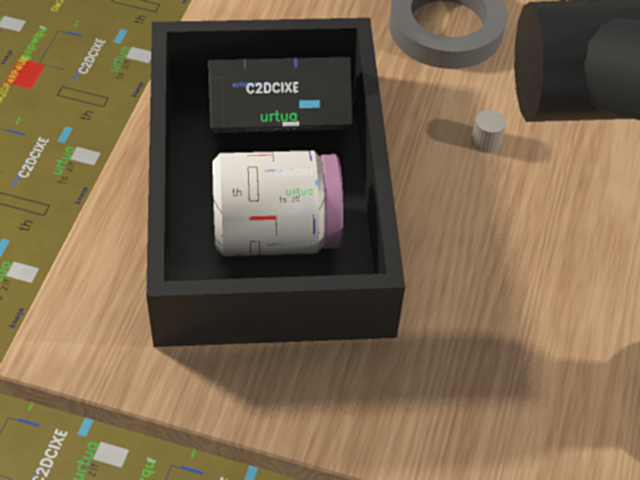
Between pixel <115, 113> and the cap at <488, 131>, the one that comes first in depth is the cap at <488, 131>.
The scene depth at the box at <280, 94> is 41.6 inches.
In the real scene, the box at <280, 94> and the jar at <277, 203> are separated by 4.7 inches, point to point.
Comparing how far pixel <146, 222> and pixel <264, 472> are from the camera, the nearer is pixel <146, 222>.
The distance from the camera to pixel <539, 333> comes out to 40.1 inches.
The distance from the camera to the jar at <277, 203> is 38.9 inches.
